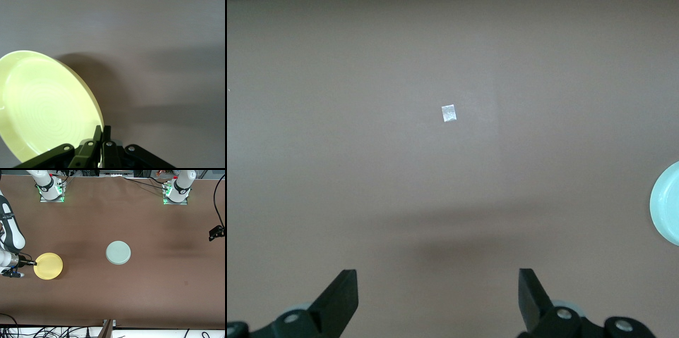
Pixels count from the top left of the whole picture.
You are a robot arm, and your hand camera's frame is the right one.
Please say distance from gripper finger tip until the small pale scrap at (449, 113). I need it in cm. The gap is 39.5 cm.
